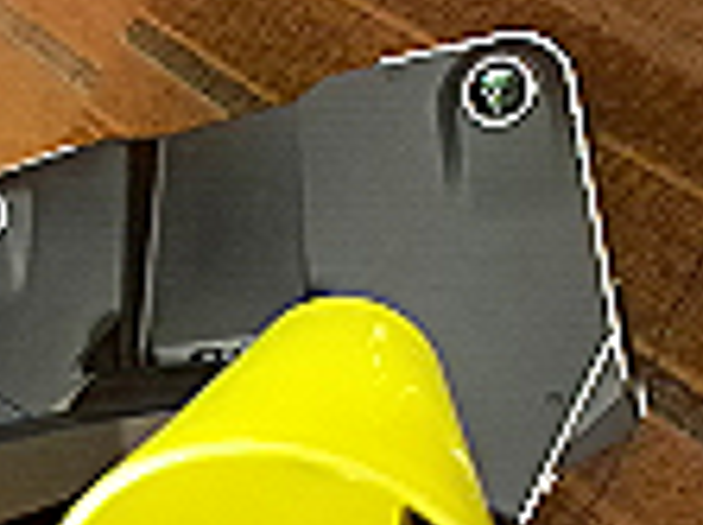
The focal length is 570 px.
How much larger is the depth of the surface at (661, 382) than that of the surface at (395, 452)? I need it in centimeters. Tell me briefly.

The surface at (661, 382) is farther by 52.0 centimeters.

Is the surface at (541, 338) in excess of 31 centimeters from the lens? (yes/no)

yes

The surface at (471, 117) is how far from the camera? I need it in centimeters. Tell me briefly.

It's about 43.5 centimeters away.

